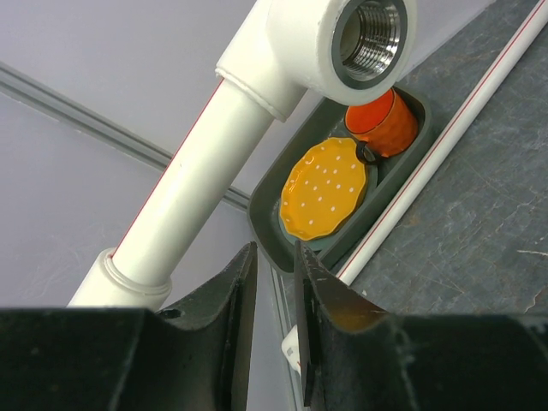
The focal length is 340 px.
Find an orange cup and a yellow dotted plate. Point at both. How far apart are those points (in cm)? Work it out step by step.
Orange cup: at (383, 123), depth ≈ 48.1 cm
Yellow dotted plate: at (324, 188), depth ≈ 59.6 cm
Difference across the image ≈ 11.2 cm
Depth difference = 59.6 − 48.1 = 11.5 cm
Distance = √(difference across the image² + depth difference²) = √(11.2² + 11.5²) = 16.1 cm
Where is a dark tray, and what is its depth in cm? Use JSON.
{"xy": [324, 123], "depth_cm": 65.3}
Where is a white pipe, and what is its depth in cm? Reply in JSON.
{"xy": [520, 42], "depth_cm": 44.3}
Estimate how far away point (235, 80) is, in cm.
11.7
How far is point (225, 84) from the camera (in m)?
0.122
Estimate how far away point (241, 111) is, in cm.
12.0
